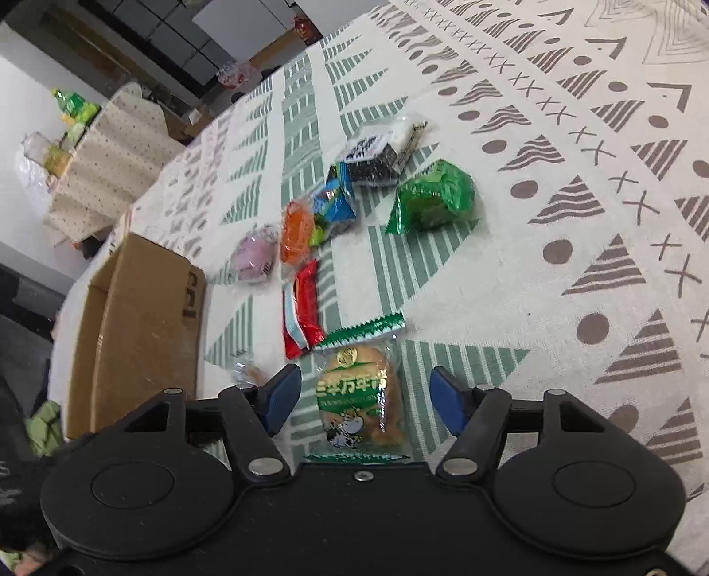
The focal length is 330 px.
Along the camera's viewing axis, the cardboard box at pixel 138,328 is 0.23 meters out.
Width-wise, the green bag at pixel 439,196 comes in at 0.03 meters.
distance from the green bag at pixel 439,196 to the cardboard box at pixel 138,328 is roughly 0.25 meters
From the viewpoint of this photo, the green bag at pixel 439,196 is 0.17 meters away.
